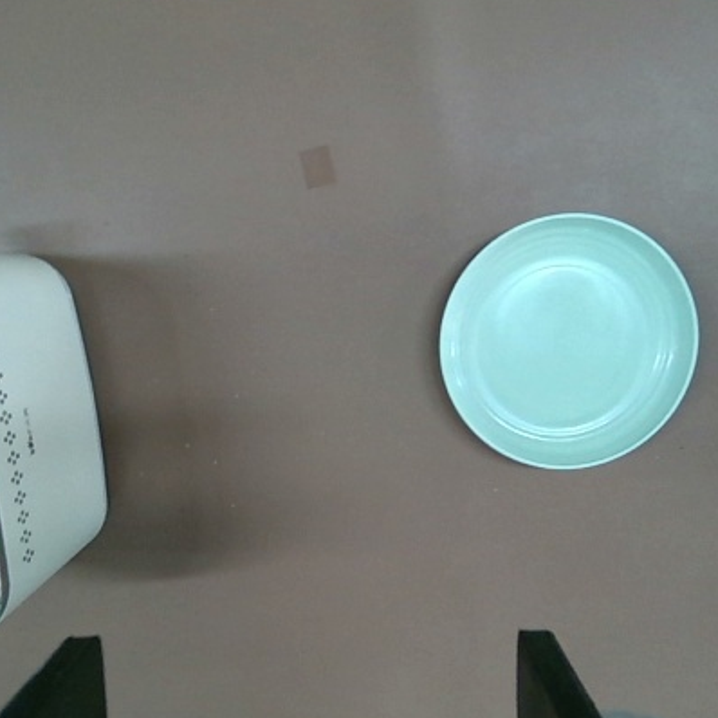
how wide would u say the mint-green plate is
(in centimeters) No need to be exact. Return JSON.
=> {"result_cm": 20}
